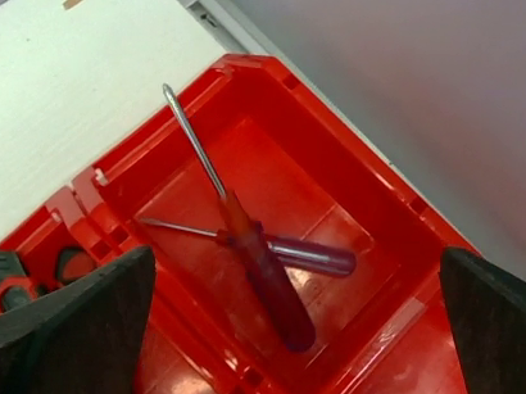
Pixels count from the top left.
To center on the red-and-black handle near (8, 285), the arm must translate left.
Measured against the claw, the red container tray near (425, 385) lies right.
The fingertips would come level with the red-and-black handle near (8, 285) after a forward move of 4.7 cm.
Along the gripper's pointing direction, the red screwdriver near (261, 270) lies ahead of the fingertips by 7.5 cm.
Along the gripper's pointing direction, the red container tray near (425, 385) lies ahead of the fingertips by 2.8 cm.
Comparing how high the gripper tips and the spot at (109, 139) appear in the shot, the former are lower.
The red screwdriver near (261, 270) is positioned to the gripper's left.
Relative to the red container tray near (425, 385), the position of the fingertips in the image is higher.
